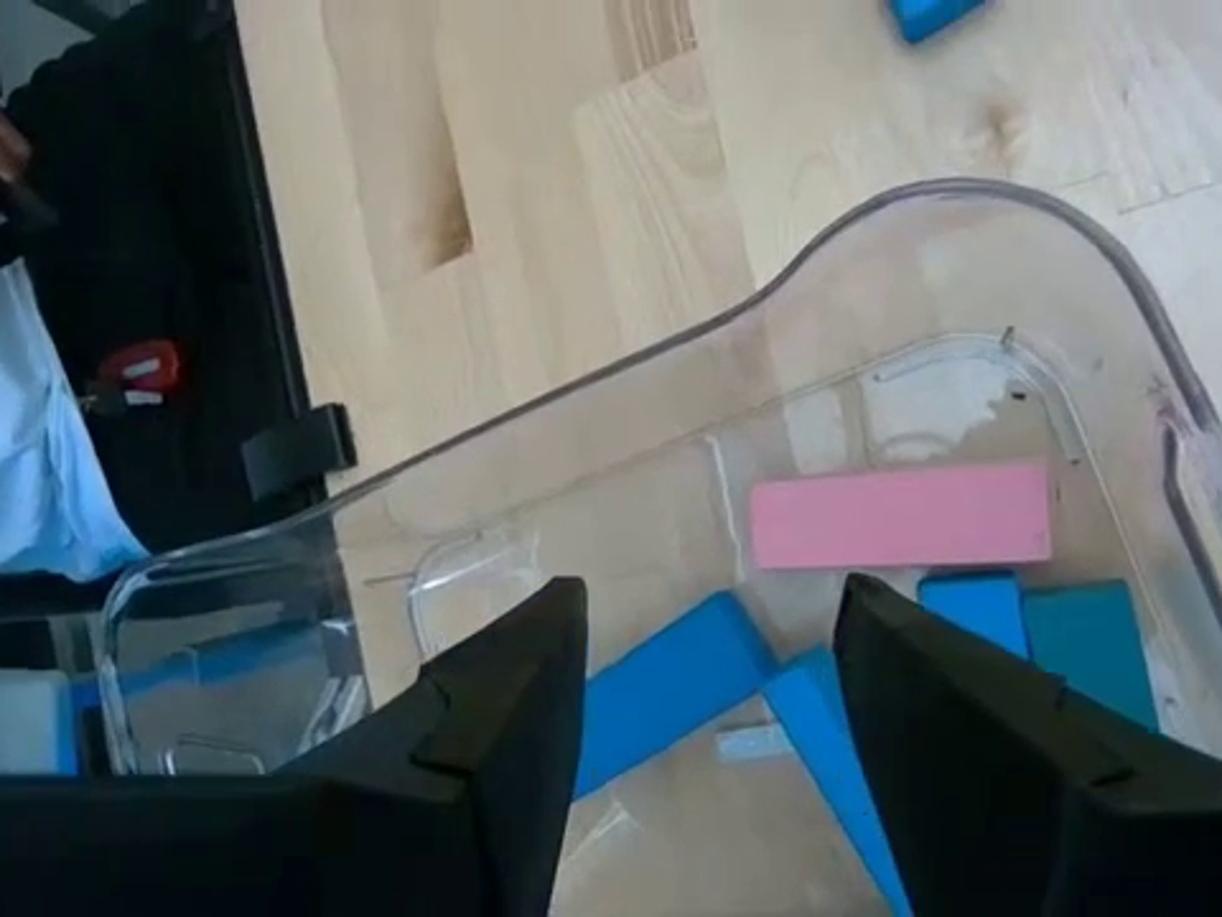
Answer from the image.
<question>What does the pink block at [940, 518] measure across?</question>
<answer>Somewhere near 0.9in.</answer>
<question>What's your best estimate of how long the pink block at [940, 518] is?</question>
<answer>It comes to about 2.9in.</answer>
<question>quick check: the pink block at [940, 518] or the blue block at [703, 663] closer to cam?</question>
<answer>The pink block, it seems.</answer>
